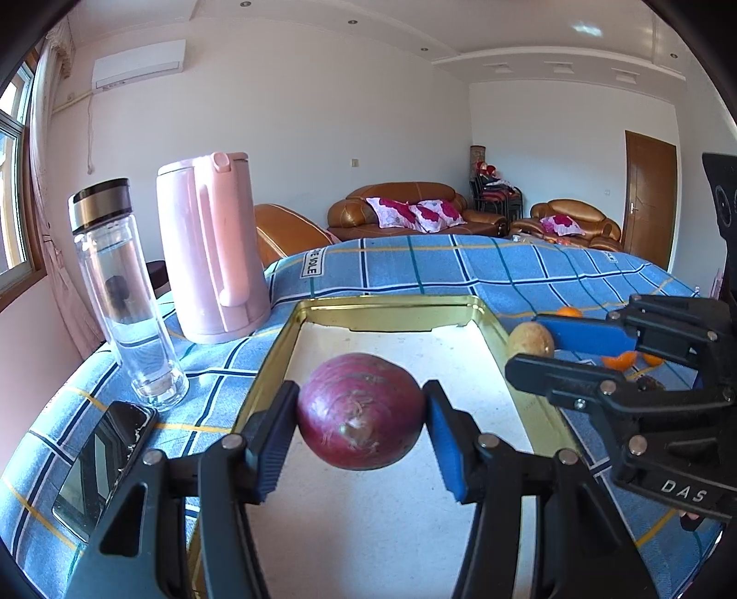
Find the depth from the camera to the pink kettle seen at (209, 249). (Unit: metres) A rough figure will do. 0.26 metres
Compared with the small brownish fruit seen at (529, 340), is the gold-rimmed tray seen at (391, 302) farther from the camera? yes
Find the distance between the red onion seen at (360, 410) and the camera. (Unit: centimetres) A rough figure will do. 9 centimetres
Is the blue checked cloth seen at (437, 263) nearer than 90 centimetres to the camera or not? yes
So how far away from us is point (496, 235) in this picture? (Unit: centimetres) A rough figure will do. 300 centimetres
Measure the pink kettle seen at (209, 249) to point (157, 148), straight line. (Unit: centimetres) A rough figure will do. 221 centimetres
